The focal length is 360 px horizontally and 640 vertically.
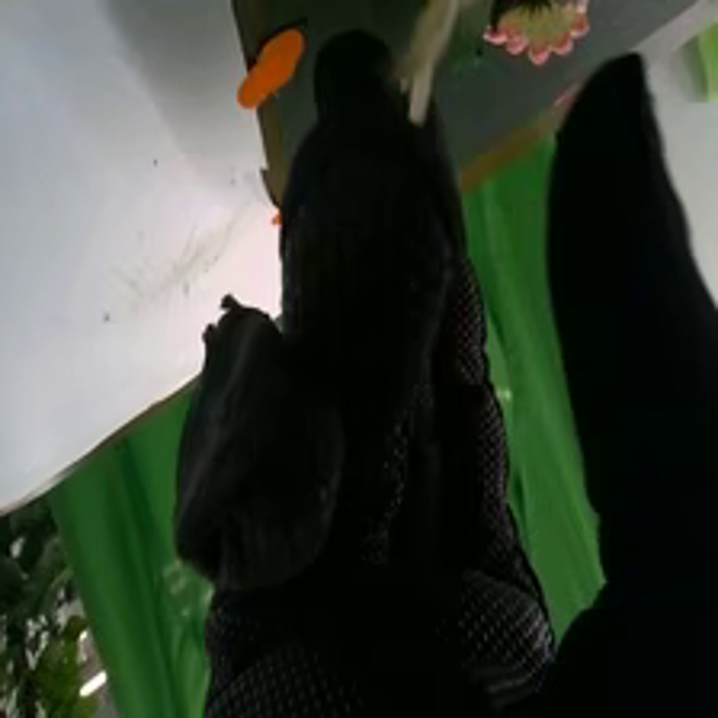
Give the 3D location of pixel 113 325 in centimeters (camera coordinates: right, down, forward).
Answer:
(-12.3, -0.9, 17.8)

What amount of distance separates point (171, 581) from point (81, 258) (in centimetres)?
127.0

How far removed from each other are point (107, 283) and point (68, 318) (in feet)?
0.070

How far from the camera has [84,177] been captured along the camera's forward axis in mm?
103

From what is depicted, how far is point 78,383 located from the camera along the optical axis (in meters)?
0.207

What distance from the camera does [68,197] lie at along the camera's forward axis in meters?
0.105

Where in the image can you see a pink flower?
(540,24)

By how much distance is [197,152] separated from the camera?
0.118m

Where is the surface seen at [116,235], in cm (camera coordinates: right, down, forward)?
(-8.8, -2.4, 12.8)

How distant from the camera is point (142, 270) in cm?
15.4

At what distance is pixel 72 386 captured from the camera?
20.7 cm

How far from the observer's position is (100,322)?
0.548 feet

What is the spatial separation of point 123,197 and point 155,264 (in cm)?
4.2

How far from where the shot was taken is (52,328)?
0.150 meters
